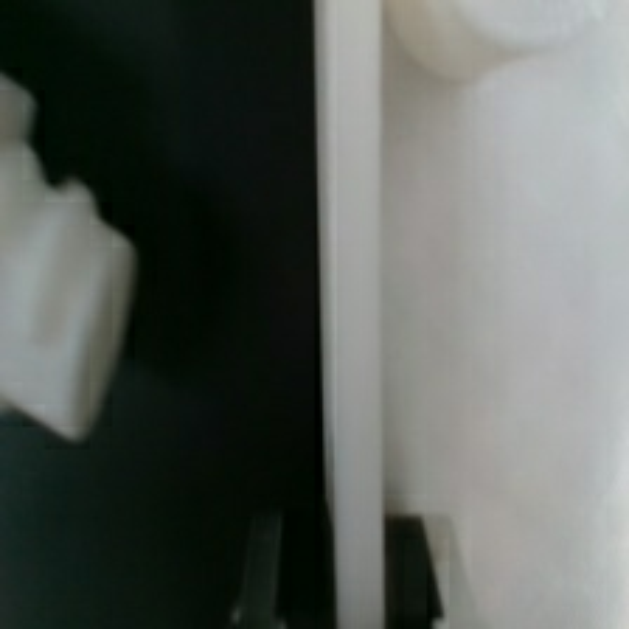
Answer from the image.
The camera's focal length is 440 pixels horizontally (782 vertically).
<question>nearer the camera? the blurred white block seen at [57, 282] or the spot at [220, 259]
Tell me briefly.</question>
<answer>The blurred white block seen at [57, 282].</answer>
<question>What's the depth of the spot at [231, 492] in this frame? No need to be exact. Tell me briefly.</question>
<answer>The camera is 91 millimetres from the spot at [231, 492].</answer>
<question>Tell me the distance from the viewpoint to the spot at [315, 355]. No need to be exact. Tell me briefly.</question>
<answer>Roughly 90 millimetres from the viewpoint.</answer>
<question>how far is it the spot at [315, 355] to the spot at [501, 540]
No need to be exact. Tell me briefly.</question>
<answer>Around 40 millimetres, point to point.</answer>
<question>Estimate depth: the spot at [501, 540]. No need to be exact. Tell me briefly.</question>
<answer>Maybe 82 millimetres.</answer>
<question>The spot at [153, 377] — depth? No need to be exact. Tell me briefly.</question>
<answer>Approximately 88 millimetres.</answer>
